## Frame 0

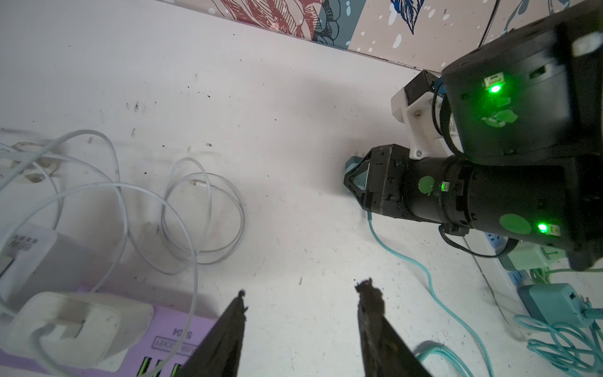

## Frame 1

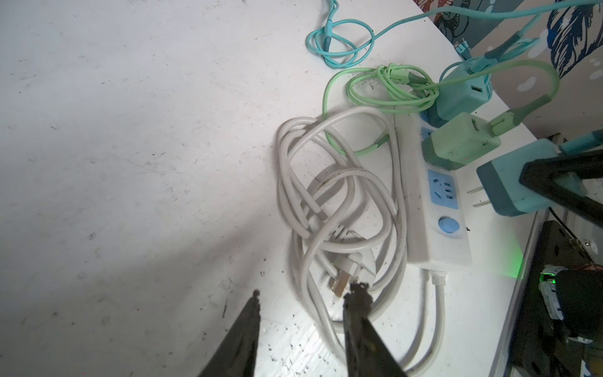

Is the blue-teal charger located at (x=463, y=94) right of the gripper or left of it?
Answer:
right
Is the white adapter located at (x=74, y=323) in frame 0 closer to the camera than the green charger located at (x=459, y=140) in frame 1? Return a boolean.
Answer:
true
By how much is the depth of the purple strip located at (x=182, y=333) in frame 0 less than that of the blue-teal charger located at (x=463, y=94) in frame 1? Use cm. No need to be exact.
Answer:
4 cm
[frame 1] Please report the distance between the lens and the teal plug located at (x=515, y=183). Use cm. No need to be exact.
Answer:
roughly 16 cm
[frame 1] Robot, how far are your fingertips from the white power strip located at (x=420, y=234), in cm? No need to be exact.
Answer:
roughly 15 cm
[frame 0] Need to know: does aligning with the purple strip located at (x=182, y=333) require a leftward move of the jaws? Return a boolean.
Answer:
true
